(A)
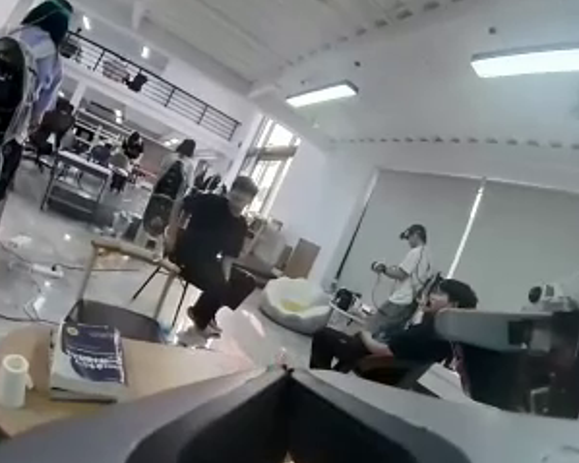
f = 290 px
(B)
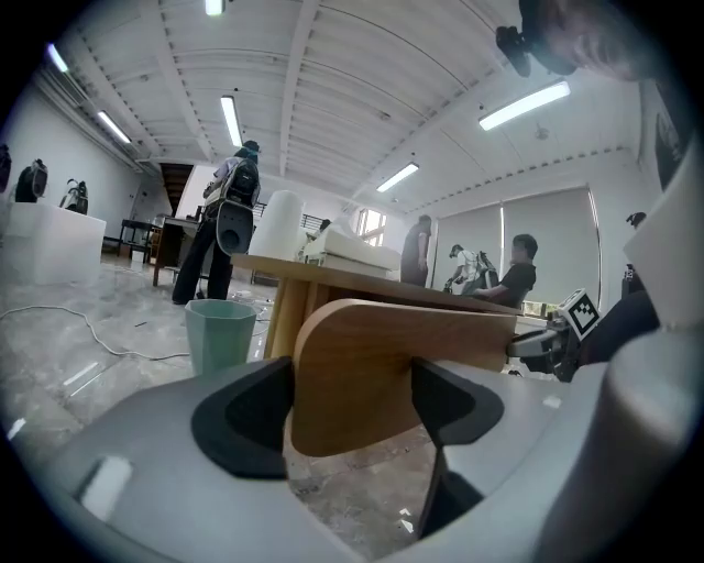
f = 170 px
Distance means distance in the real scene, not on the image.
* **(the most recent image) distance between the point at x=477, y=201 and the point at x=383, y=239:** 343 cm.
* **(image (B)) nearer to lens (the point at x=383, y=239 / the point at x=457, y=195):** The point at x=457, y=195.
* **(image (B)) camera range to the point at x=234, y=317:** 54 cm.
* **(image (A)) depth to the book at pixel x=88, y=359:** 62 cm.
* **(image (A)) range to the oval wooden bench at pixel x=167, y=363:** 91 cm.
